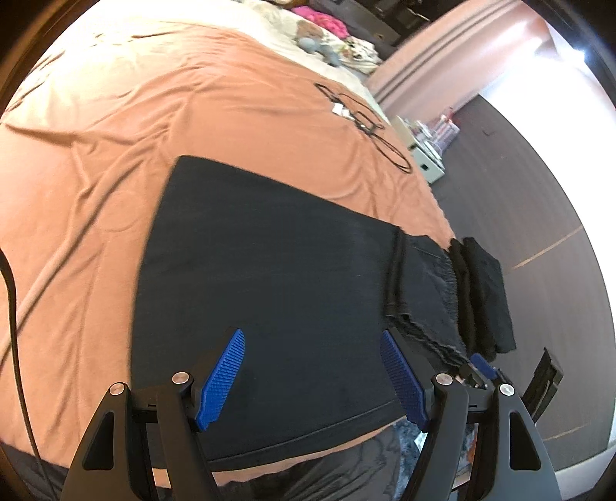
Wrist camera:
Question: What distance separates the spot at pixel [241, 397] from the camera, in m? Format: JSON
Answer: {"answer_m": 0.152}

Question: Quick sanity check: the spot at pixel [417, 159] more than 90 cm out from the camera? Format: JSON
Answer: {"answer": true}

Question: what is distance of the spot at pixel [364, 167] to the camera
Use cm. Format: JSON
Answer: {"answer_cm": 46.4}

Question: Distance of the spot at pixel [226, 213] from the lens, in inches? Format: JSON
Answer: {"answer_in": 8.3}

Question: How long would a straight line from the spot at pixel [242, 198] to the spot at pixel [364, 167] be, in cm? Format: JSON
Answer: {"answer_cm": 32.7}

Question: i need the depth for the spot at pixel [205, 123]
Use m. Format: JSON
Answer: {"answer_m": 0.271}

